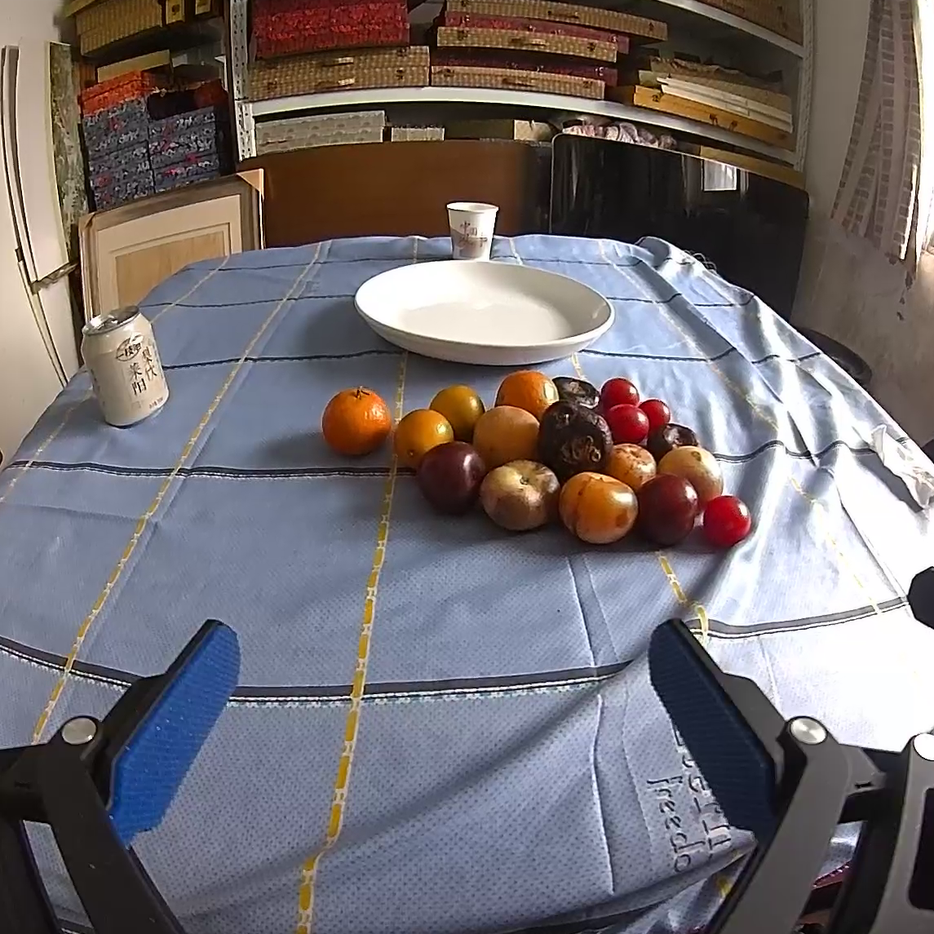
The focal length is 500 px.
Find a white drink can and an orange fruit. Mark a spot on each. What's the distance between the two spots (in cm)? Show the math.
White drink can: at (121, 355), depth ≈ 33.0 cm
Orange fruit: at (357, 422), depth ≈ 31.9 cm
Gap across the image ≈ 20.9 cm
Depth gap = 33.0 − 31.9 = 1.1 cm
Distance = √(gap across the image² + depth gap²) = √(20.9² + 1.1²) = 20.9 cm
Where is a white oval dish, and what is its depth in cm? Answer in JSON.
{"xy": [452, 311], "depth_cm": 52.1}
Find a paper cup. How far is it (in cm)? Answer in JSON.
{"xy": [471, 219], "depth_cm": 62.9}
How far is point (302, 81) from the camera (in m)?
1.057
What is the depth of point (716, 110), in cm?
109.7
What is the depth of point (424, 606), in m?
0.235
